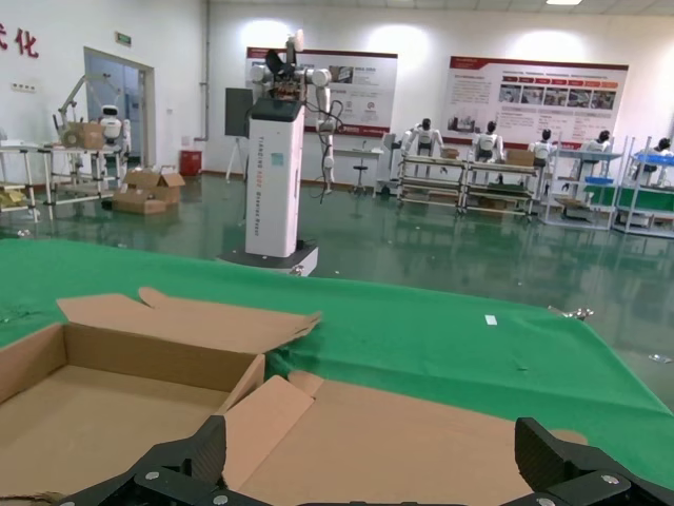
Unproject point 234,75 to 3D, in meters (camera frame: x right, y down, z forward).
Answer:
(-1.692, -2.904, 6.621)

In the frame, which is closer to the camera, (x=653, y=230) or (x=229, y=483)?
(x=229, y=483)

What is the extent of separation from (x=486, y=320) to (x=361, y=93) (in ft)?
20.378

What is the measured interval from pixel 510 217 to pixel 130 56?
571.2 centimetres

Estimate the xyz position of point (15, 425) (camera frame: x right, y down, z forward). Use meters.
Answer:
(-0.305, 0.160, 0.384)

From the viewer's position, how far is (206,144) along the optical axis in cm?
702.5

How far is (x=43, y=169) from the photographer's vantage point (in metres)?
4.435

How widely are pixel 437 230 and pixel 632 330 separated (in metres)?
2.468

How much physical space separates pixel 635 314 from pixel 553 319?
9.216 ft

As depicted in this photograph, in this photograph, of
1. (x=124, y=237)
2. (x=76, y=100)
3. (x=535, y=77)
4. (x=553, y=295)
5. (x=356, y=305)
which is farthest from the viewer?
(x=535, y=77)

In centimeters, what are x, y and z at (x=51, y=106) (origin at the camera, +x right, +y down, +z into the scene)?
(-338.9, -174.6, 479.6)

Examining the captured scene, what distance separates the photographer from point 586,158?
216.16 inches

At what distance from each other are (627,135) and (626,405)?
6890 mm

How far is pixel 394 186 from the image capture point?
6385 millimetres

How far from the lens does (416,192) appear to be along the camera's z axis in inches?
244.98

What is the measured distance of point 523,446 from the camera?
144 mm

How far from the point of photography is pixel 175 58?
6307mm

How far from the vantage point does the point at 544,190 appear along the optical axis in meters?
5.701

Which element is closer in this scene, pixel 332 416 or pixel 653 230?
pixel 332 416

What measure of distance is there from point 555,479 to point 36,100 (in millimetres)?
5998

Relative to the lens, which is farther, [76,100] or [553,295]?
[76,100]

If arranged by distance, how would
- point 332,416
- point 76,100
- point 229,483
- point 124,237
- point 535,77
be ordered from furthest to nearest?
point 535,77 → point 76,100 → point 124,237 → point 332,416 → point 229,483

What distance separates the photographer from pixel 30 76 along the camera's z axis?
4.540 meters
